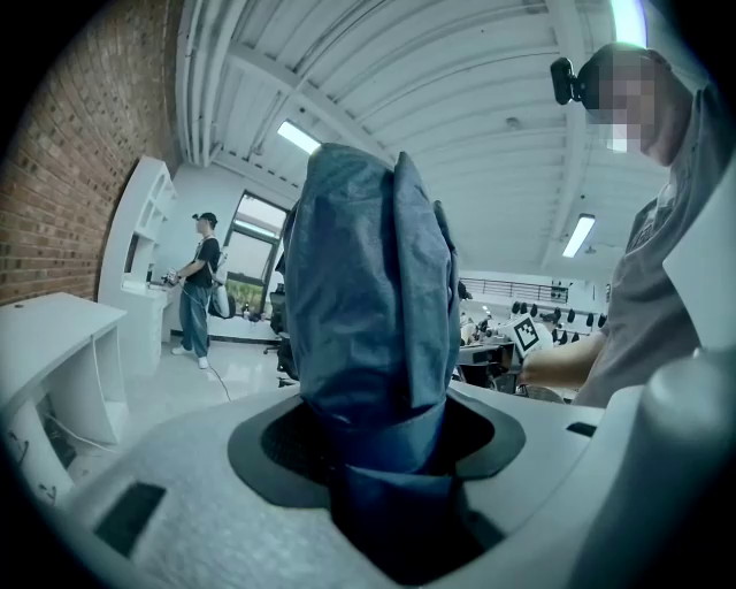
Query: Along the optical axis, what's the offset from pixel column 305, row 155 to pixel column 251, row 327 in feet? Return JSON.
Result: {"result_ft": 2.2}
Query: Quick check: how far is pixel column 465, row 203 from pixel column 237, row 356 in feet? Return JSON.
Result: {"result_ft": 13.2}
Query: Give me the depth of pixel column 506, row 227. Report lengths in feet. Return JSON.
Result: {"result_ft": 8.1}
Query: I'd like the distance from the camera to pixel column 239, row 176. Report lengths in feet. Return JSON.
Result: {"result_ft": 7.2}
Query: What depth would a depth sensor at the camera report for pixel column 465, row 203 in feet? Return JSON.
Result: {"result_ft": 7.5}
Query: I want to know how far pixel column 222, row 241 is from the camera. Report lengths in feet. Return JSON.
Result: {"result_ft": 7.2}
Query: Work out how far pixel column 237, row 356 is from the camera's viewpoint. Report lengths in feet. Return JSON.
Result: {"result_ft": 6.6}
